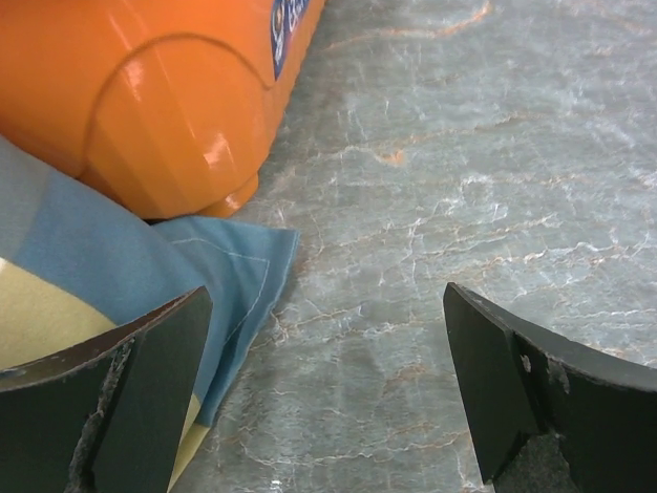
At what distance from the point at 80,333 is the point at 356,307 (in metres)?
0.14

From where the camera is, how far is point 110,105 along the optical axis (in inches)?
6.08

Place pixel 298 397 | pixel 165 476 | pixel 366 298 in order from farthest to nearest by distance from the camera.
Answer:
1. pixel 366 298
2. pixel 298 397
3. pixel 165 476

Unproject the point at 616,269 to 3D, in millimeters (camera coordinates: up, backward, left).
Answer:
(-13, -239, -170)

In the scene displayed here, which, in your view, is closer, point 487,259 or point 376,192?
point 487,259

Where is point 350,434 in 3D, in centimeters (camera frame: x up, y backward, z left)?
(-9.0, -19.5, -1.0)

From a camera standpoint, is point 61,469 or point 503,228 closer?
point 61,469

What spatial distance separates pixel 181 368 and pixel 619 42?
1.426 ft

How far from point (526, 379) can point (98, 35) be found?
0.16m

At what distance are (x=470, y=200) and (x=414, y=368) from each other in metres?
0.12

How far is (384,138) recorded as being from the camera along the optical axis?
294mm

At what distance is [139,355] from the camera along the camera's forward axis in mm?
94

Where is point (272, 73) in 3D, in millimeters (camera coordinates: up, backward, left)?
(92, -219, 30)

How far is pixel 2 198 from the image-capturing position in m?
0.12

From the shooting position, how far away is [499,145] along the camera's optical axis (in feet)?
0.95

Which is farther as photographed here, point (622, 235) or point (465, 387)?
point (622, 235)

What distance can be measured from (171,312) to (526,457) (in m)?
0.10

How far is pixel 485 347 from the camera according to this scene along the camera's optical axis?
0.364ft

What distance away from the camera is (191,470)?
187 millimetres

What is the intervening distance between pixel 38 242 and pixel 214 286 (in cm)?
8.6

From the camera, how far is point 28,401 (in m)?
0.06

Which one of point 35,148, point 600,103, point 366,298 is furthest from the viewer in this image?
point 600,103

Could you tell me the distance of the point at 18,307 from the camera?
10.9 centimetres
